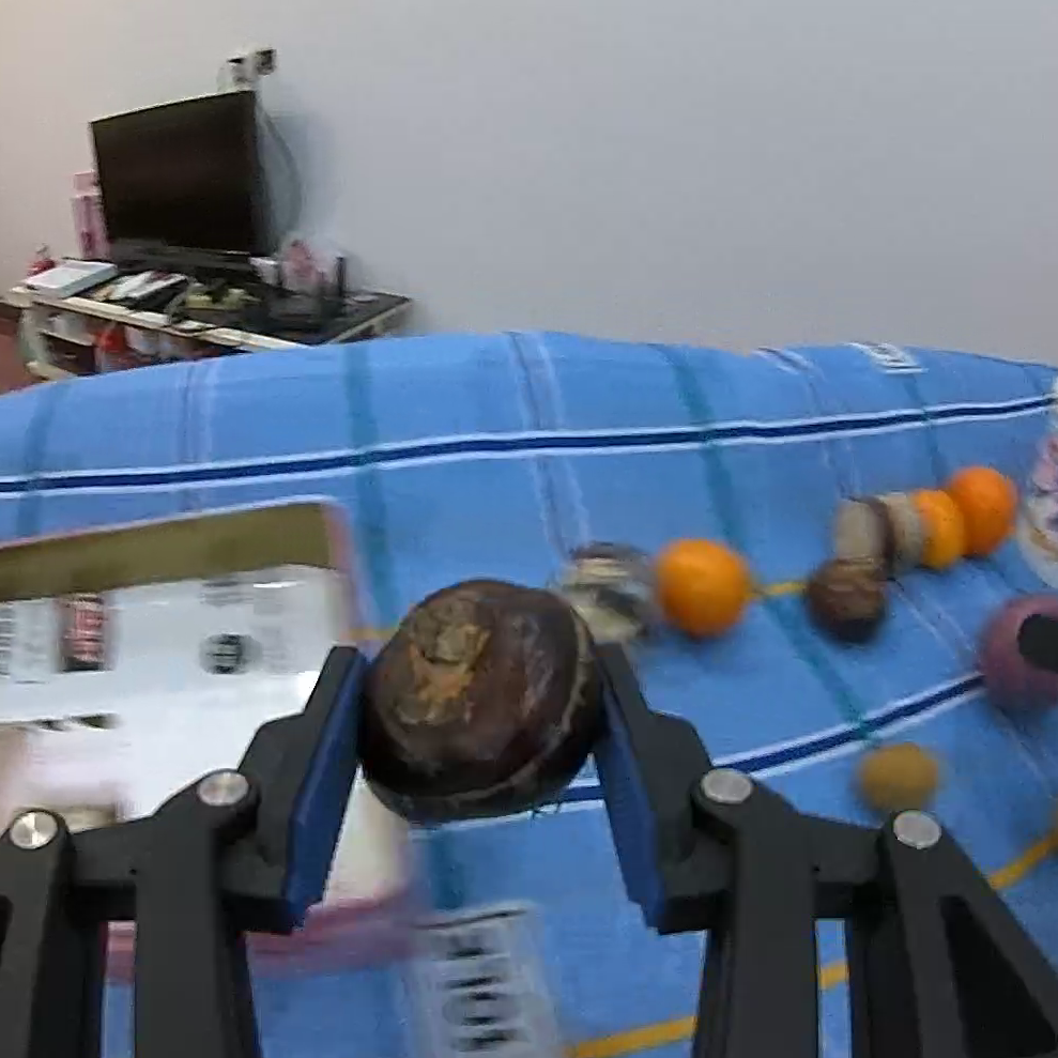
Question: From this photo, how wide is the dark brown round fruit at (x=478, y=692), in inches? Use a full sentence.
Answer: The dark brown round fruit at (x=478, y=692) is roughly 1.5 in across.

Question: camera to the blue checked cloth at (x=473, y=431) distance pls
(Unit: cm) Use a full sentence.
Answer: In camera coordinates, the blue checked cloth at (x=473, y=431) has a depth of 28.6 cm.

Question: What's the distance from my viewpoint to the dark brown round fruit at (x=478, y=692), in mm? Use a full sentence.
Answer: In camera coordinates, the dark brown round fruit at (x=478, y=692) has a depth of 97 mm.

